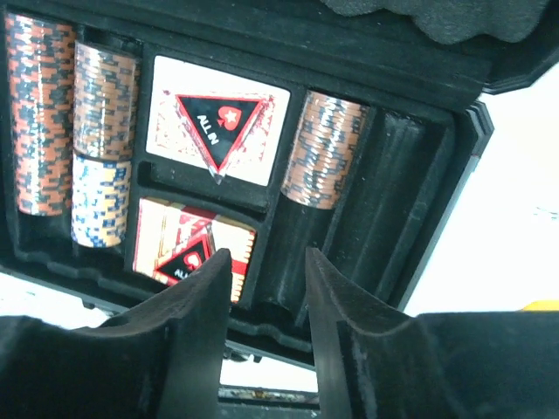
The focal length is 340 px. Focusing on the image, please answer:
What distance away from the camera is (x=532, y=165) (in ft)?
0.77

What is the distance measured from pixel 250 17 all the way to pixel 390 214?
0.16 metres

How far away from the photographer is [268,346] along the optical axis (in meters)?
0.27

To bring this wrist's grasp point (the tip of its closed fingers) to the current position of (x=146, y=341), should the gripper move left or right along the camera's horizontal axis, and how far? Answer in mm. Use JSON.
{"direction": "left", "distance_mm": 18}

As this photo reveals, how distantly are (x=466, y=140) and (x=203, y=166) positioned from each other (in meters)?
0.17

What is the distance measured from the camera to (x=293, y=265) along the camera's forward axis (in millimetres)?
273

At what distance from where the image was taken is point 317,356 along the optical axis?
116 mm

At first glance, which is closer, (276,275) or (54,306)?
(276,275)

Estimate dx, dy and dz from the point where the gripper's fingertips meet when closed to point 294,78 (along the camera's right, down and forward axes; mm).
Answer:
(13, -97, 49)

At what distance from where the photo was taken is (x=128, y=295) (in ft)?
0.90

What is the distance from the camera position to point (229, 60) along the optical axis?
19.9cm

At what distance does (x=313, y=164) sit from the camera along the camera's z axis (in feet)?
0.69

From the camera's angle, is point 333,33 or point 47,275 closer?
point 333,33

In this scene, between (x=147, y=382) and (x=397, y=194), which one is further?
(x=397, y=194)

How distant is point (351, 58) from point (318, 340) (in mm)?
134

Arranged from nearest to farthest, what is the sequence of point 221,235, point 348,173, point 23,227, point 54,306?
point 348,173 → point 221,235 → point 23,227 → point 54,306

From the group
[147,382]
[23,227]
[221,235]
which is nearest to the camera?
[147,382]

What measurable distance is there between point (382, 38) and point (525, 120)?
0.422 feet

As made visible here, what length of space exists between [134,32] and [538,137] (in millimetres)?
268

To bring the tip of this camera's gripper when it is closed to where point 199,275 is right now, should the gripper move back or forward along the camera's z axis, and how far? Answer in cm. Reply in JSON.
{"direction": "back", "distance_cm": 4.0}

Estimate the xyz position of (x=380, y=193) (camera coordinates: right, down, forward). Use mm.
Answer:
(71, -13, 247)

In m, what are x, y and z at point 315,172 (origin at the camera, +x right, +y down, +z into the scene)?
(0.021, -0.024, 0.211)

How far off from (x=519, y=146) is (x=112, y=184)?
0.932 ft

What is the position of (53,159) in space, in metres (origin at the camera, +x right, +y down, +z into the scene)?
(-0.163, -0.037, 0.241)

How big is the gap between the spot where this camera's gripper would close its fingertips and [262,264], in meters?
0.12

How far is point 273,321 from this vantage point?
275 mm

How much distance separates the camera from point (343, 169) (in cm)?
21.4
